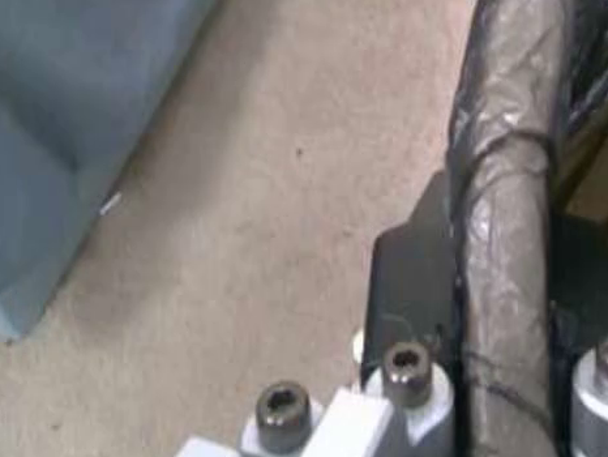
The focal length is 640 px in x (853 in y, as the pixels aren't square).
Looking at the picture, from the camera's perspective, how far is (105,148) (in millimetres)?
477

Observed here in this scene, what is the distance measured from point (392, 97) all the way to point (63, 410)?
0.377m

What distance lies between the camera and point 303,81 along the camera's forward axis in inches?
27.86

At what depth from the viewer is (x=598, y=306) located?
10.7 centimetres

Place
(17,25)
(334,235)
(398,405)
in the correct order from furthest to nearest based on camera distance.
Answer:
(334,235), (17,25), (398,405)

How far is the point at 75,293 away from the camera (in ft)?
2.008

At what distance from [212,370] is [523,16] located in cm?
47.7

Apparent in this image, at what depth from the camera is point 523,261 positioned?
0.104 metres

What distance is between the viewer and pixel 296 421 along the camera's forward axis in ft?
0.324

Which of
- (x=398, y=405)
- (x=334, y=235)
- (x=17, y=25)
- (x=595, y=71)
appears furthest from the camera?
(x=334, y=235)

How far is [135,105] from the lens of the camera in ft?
1.621

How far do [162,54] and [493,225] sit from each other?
451 mm

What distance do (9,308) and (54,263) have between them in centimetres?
4.4

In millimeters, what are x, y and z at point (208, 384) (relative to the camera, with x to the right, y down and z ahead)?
(-76, 97, 559)

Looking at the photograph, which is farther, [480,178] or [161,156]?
[161,156]

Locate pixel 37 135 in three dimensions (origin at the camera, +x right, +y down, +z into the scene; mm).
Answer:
(-157, -42, 419)

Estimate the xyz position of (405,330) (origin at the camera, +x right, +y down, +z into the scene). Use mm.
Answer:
(18, 14, 112)

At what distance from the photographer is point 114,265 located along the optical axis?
0.620 meters

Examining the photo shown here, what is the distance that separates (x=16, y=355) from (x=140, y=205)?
139 mm

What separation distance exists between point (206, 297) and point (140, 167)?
0.137 meters

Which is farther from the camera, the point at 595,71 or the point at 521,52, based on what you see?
the point at 595,71

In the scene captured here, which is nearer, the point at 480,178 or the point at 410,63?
the point at 480,178

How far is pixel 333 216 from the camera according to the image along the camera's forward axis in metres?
0.622
